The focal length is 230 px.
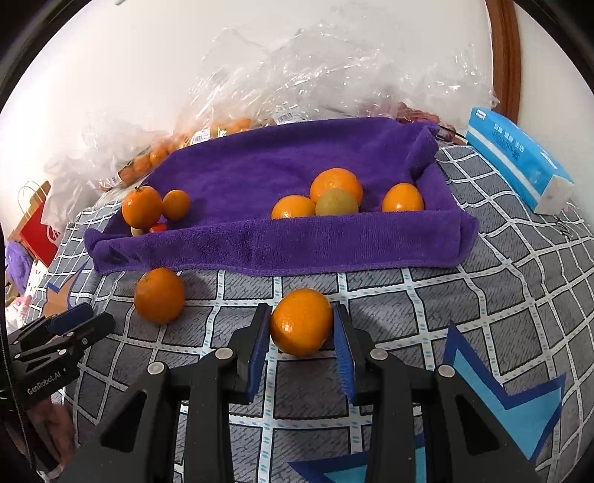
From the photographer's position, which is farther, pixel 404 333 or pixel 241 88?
pixel 241 88

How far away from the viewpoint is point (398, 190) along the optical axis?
0.497ft

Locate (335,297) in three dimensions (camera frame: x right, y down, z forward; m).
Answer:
(0.021, 0.027, 0.139)

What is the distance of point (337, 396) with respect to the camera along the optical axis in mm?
97

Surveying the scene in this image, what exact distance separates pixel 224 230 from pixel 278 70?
310 millimetres

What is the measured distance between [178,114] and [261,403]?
534 mm

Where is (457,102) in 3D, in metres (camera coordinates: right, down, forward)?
(0.275, -0.265, 0.267)

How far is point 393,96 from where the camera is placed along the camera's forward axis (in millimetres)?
239

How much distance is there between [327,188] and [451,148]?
0.688 feet

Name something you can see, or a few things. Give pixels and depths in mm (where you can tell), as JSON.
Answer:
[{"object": "purple towel", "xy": [259, 163], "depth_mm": 268}, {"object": "loose orange", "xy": [159, 295], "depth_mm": 126}, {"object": "blue tissue pack", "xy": [516, 156]}, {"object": "red paper bag", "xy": [38, 226]}]

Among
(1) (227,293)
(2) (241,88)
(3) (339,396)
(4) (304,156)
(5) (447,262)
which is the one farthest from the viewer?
(2) (241,88)

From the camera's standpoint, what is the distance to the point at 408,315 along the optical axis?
0.117m

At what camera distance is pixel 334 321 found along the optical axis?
0.356 feet

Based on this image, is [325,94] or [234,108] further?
[234,108]

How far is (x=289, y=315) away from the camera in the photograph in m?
0.105

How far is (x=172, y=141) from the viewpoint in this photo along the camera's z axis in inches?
15.02

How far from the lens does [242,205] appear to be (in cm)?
21.3

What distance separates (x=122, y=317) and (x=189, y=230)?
4.03 inches
